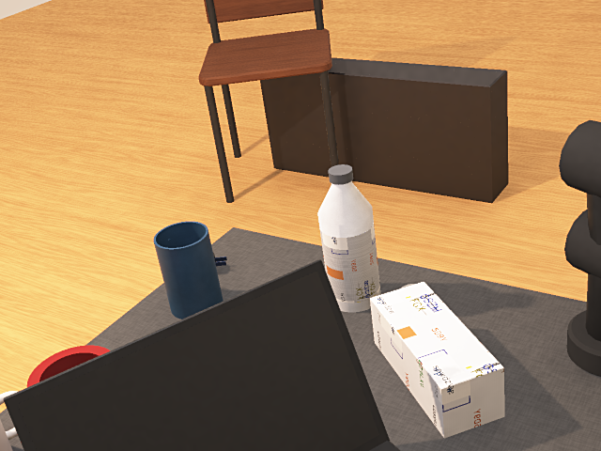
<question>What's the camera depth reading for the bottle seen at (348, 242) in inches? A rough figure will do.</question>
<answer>I'd say 41 in.</answer>
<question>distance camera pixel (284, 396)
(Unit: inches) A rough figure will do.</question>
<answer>32 in from the camera.</answer>
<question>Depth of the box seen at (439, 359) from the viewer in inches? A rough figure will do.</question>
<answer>Approximately 35 in.</answer>
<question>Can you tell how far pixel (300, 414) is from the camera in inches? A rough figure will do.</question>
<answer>32 in or so.</answer>
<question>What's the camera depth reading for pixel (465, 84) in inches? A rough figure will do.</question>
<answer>Approximately 99 in.</answer>
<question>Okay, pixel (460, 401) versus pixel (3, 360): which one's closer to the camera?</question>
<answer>Pixel (460, 401) is nearer the lens.</answer>
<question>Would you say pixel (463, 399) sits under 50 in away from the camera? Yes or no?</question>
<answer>Yes</answer>
